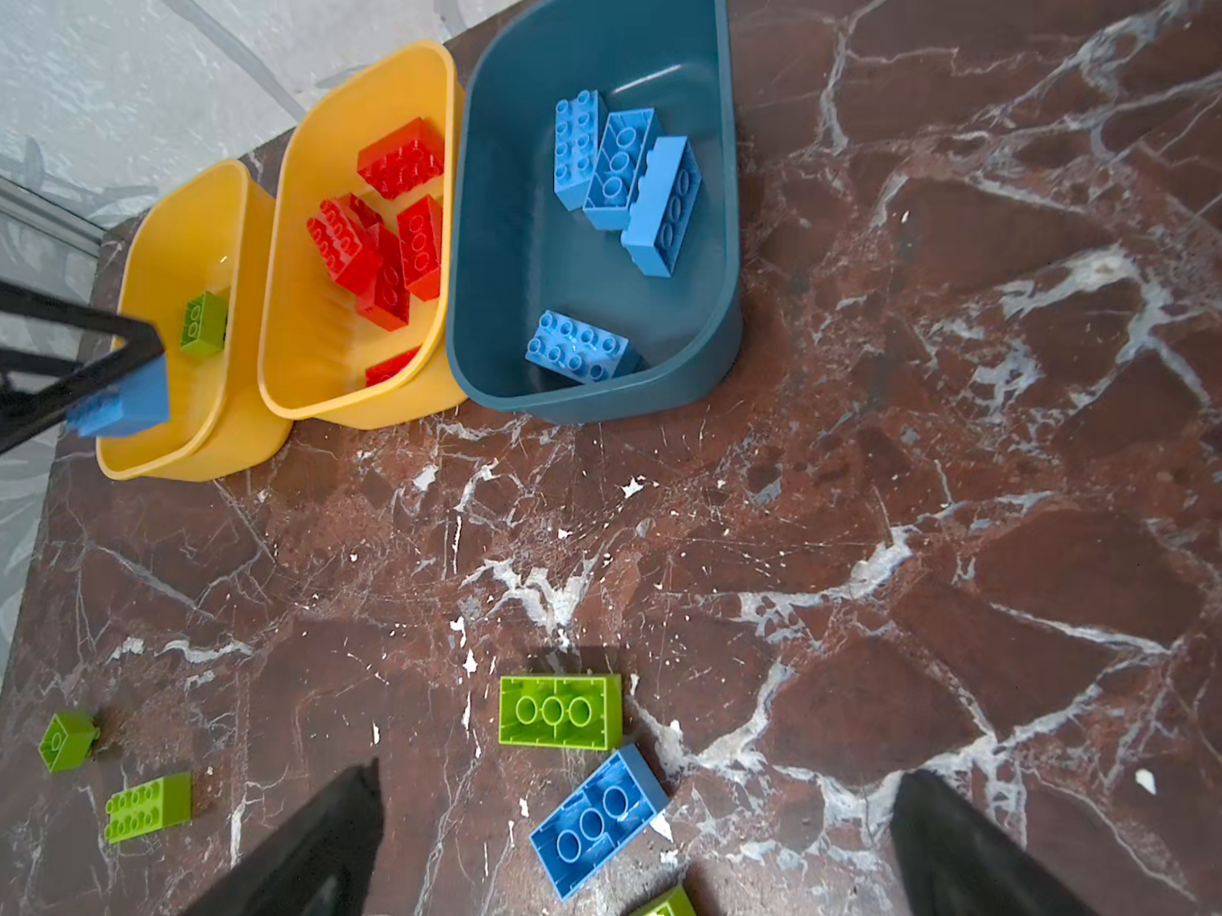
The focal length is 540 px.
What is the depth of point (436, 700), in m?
0.34
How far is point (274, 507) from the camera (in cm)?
43.4
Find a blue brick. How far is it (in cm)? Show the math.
Pixel: (630, 134)
Endpoints: (605, 229), (638, 110)
Size in pixels = √((638 - 605)² + (229 - 110)²) = 123 px
Actual size ≈ 7.4 cm
Distance = focal length · actual size / size in pixels = 540 · 7.4 / 123 = 32.5 cm
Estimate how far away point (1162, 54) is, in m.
0.25
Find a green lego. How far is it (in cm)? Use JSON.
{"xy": [555, 711], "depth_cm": 28.5}
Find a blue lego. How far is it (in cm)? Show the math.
Pixel: (614, 805)
Endpoints: (545, 869), (650, 770)
Size in pixels = √((650 - 545)² + (869 - 770)²) = 144 px
Actual size ≈ 7.1 cm
Distance = focal length · actual size / size in pixels = 540 · 7.1 / 144 = 26.6 cm
